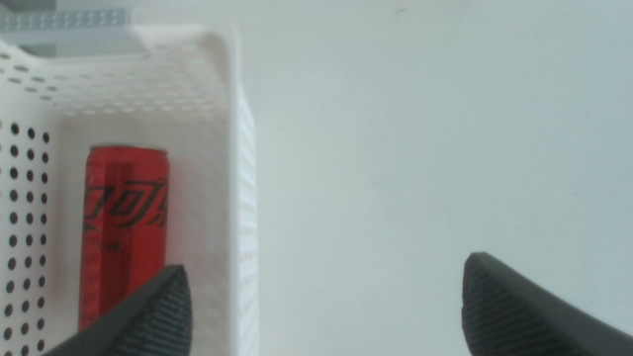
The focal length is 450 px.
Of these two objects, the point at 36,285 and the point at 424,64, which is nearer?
the point at 36,285

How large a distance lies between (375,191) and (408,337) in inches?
4.41

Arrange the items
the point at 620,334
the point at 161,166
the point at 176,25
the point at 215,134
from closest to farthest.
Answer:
the point at 620,334 → the point at 176,25 → the point at 161,166 → the point at 215,134

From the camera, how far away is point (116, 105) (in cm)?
33.4

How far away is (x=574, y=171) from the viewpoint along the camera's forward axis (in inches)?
13.67

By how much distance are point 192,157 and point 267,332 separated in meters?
0.146

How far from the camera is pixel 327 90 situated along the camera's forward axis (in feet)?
1.202

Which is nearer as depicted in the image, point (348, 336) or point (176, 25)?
point (176, 25)

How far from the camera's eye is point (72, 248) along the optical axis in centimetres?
34.7

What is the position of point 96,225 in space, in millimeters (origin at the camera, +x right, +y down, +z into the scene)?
(-143, 31, 292)

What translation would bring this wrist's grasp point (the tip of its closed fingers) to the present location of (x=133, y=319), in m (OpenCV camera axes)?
(-0.040, -0.003, -0.031)

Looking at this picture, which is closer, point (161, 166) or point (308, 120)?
point (161, 166)

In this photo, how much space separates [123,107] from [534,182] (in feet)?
1.047

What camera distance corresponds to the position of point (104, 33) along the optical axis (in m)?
0.231

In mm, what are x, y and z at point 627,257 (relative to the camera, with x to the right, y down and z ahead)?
(233, 60, 337)

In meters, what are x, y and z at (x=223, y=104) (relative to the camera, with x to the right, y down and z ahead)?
(-0.070, -0.056, 0.338)

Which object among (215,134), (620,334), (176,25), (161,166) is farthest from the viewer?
(215,134)

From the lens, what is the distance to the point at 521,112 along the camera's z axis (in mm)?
356

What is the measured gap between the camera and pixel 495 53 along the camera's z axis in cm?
36.4

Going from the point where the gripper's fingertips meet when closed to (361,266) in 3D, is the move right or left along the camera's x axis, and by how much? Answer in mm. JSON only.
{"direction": "right", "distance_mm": 31}

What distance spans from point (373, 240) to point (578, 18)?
0.247 metres

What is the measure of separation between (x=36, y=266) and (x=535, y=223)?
1.211 ft

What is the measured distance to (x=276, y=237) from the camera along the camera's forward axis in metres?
0.348

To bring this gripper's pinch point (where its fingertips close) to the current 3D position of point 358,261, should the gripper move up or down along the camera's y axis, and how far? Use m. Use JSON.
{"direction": "down", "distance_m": 0.033}

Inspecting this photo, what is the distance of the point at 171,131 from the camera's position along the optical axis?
13.91 inches

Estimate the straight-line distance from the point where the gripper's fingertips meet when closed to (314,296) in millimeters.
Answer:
229

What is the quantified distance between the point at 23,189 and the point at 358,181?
0.788 feet
